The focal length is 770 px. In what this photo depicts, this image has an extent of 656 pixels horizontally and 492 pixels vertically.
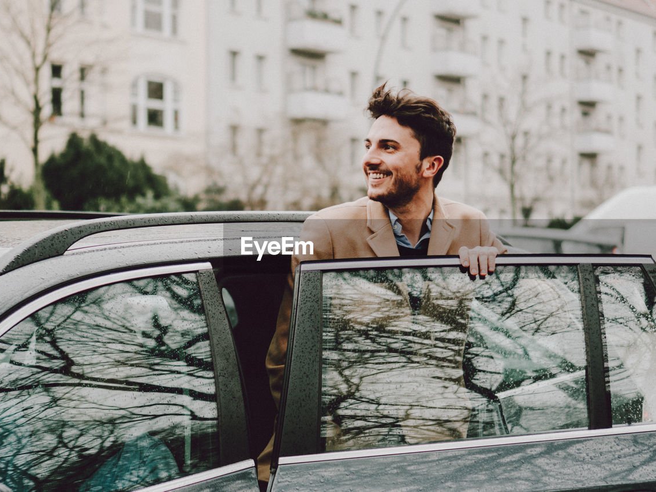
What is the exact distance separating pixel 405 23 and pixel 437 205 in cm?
3742

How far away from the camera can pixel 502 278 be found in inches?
85.7

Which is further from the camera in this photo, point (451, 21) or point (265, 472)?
point (451, 21)

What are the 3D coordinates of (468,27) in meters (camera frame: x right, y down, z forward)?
(7.55, -11.74, 41.57)

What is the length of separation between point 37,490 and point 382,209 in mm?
1388

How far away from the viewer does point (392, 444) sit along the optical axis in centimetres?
198

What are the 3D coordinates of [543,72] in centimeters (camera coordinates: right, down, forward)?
(1271, -1026, 4559)

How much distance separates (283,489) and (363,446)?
25 centimetres

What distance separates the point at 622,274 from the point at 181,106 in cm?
2883

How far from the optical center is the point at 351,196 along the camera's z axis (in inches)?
1232

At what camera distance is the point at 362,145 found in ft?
115

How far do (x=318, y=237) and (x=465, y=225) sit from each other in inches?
20.7

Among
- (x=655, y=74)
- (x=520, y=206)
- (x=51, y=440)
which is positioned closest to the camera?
(x=51, y=440)

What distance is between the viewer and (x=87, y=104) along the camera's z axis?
2682 centimetres

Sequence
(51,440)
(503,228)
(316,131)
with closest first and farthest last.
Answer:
(51,440)
(503,228)
(316,131)

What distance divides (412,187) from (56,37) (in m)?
22.5

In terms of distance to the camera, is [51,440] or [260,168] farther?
[260,168]

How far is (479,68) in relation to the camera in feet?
134

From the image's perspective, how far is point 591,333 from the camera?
86.1 inches

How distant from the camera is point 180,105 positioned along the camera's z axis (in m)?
29.8

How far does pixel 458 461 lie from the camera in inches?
76.9

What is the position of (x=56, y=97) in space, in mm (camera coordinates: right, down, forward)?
(-8240, -4497, 23519)
